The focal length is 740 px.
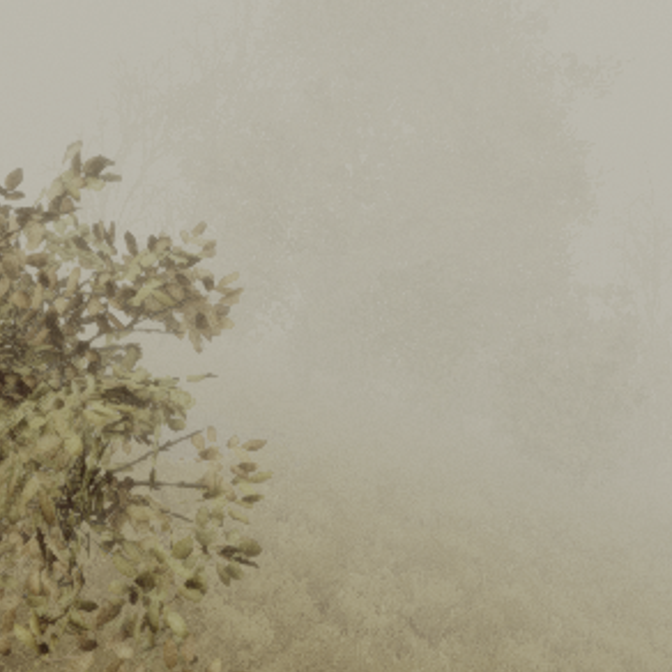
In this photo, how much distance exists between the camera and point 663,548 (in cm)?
1904

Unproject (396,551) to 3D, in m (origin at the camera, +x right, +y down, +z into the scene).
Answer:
(0.82, 3.10, 11.05)

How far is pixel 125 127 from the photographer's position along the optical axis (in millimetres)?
25849

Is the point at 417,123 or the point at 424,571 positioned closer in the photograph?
the point at 424,571

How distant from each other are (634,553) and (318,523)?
25.7 feet

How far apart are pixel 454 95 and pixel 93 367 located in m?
23.8

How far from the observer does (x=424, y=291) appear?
23716 mm

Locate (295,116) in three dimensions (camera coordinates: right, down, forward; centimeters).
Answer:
(-165, -852, 2814)

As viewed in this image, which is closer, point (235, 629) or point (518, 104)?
point (235, 629)

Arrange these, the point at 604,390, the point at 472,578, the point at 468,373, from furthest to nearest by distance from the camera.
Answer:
the point at 468,373 → the point at 604,390 → the point at 472,578

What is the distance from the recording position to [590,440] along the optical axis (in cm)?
2335

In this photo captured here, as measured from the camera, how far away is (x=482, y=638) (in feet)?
29.4

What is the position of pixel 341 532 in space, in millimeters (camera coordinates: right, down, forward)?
(21, 2751, 10602)

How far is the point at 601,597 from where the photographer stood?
1264cm

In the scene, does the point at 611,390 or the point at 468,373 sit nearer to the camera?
the point at 611,390

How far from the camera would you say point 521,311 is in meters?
26.4

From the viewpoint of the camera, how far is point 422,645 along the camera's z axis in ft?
26.8

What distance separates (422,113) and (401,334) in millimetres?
8338

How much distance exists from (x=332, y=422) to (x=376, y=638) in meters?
13.8

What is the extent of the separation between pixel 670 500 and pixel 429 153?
14.7 m

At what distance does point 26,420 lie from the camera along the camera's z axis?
3510 mm

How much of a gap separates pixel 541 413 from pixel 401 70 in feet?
44.0

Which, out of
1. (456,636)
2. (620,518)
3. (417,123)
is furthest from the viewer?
(417,123)
